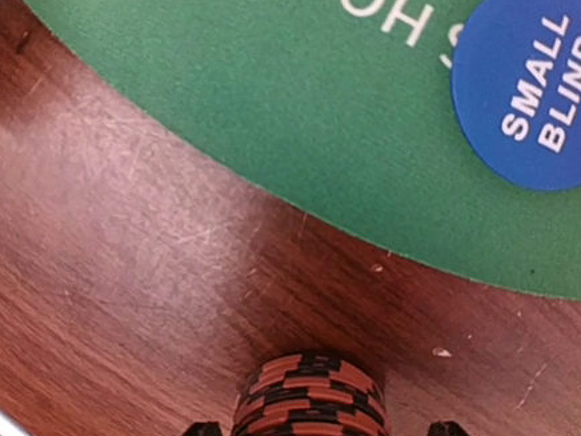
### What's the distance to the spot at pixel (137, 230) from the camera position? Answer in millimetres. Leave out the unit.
108

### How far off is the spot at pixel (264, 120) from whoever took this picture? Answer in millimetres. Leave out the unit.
96

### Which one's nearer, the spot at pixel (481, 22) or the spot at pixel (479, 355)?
spot at pixel (481, 22)

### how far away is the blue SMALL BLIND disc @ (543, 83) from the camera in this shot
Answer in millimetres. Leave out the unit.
85

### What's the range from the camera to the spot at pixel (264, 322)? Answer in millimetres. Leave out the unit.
112

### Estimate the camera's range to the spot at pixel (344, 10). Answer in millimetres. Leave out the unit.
88

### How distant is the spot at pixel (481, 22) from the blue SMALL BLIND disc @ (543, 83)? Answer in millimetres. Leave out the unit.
19

